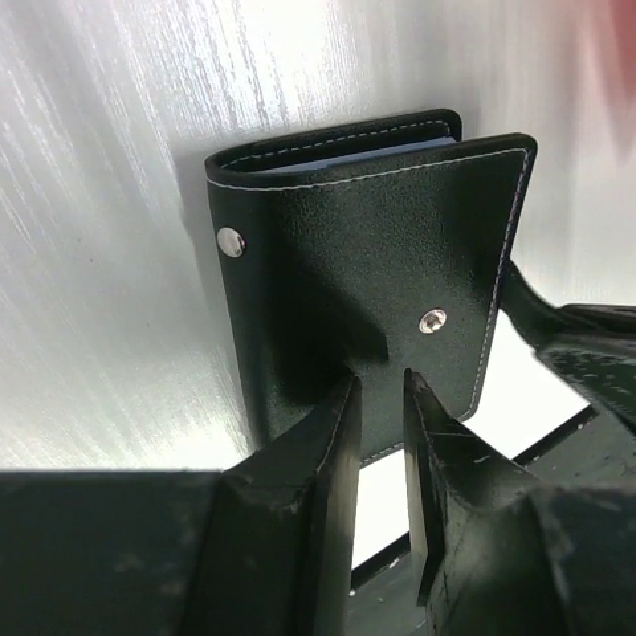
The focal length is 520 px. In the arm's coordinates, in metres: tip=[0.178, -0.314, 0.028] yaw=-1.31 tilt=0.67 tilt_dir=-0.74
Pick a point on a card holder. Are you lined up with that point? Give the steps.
Card holder: at (371, 237)
Going straight down, the gripper lands at: (371, 378)
Error right in the picture ≈ -0.002 m
Error up in the picture ≈ 0.046 m
Picture right, in the arm's axes = (cos(yaw), sin(yaw)) = (cos(-1.31), sin(-1.31)) = (0.258, -0.966)
Picture up, in the arm's axes = (-sin(yaw), cos(yaw)) = (0.966, 0.258)
Move = error right · picture right + error up · picture up = -0.002 · (0.258, -0.966) + 0.046 · (0.966, 0.258) = (0.044, 0.014) m
Target = tip + move = (0.178, -0.314) + (0.044, 0.014) = (0.222, -0.300) m
Distance to move = √(0.044² + 0.014²) = 0.046 m
Lined up (within 0.02 m)? 0.046 ≥ 0.02, so no
